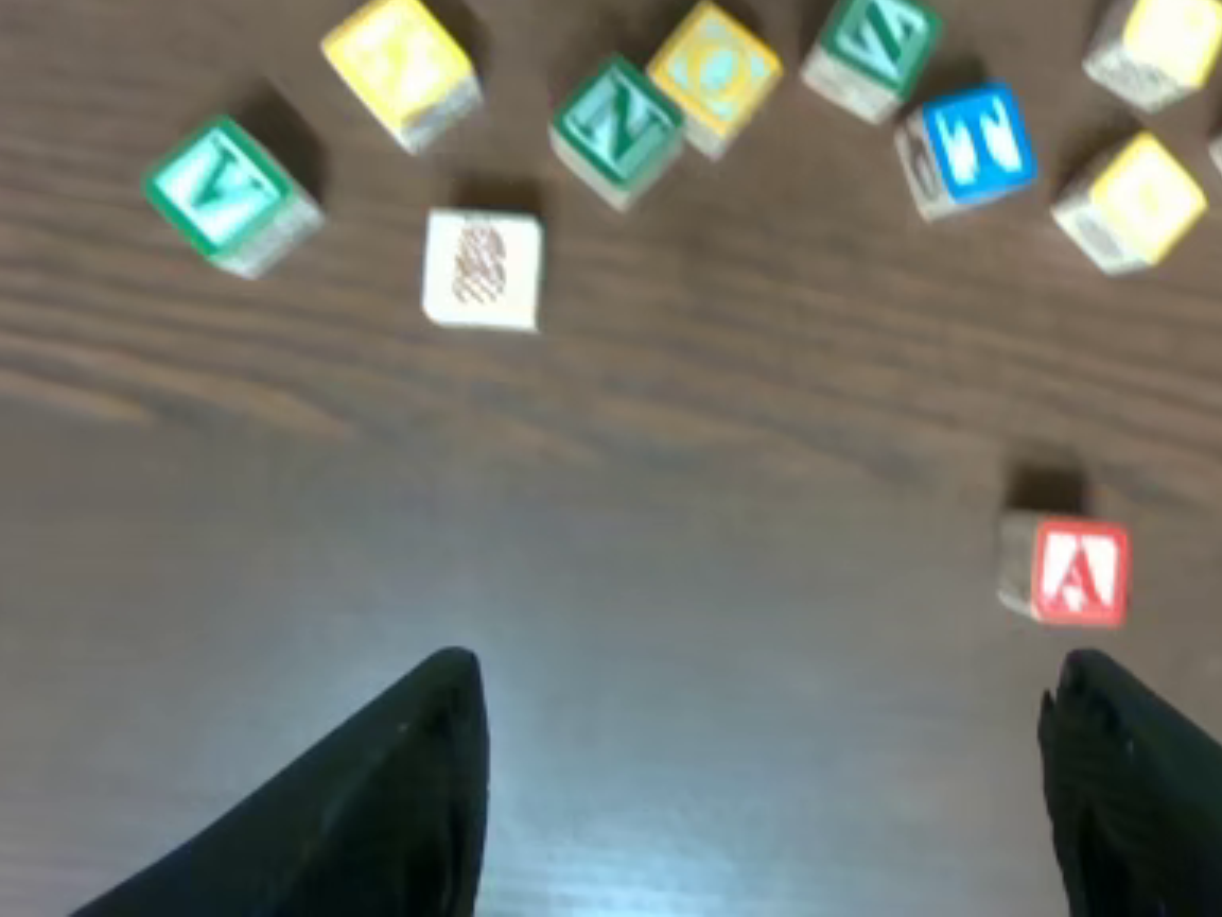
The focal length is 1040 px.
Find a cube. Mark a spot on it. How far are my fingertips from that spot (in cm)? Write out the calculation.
Where the fingertips would meet: pixel (746, 711), depth ≈ 9.5 cm
Cube: pixel (224, 189), depth ≈ 28.2 cm
Ahead = object depth − fingertip depth = 28.2 − 9.5 = 18.7 cm
Right of the fingertips ≈ -14.5 cm
Down from the fingertips ≈ -7.6 cm
Total distance = √(ahead² + right² + down²) = √(18.7² + (-14.5)² + (-7.6)²) = 24.9 cm
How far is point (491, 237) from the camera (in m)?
0.294
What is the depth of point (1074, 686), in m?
0.087
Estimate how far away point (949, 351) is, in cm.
34.6
